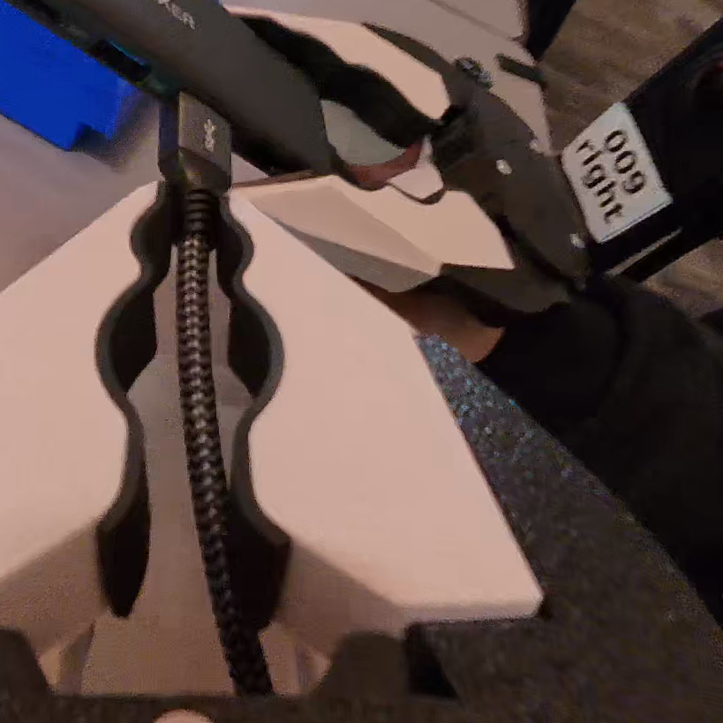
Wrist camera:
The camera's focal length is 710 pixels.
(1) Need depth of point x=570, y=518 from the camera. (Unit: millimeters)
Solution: Roughly 82 millimeters from the viewpoint.
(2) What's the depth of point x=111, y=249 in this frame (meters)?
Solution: It's roughly 0.105 meters from the lens.
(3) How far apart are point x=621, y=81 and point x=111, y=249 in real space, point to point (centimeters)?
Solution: About 288.0 centimeters.
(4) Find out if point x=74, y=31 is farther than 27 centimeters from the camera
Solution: No.
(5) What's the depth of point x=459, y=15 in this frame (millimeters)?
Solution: It's about 611 millimeters away.
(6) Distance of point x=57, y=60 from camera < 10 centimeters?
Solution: No.
